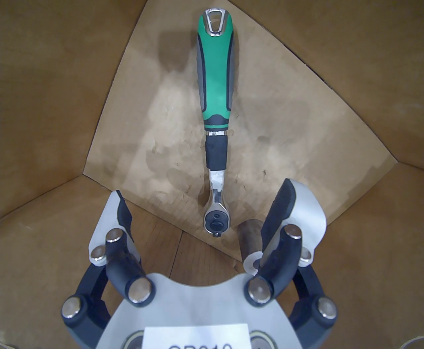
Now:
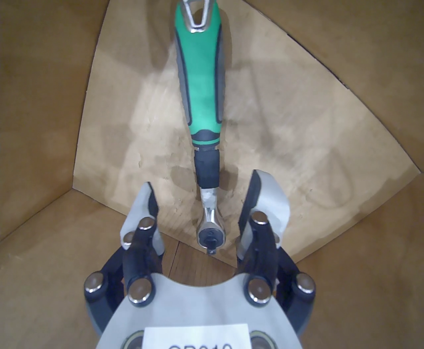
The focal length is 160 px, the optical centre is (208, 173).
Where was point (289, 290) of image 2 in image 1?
on the gripper
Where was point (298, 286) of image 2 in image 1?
on the gripper
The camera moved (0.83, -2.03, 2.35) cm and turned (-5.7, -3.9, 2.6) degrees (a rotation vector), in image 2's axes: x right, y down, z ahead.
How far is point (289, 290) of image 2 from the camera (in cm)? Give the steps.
In image 1: it moves with the camera, so can't triangulate
Estimated depth ~ 7.5 cm
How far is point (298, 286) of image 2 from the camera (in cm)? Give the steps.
In image 1: it moves with the camera, so can't triangulate
Estimated depth ~ 6.9 cm
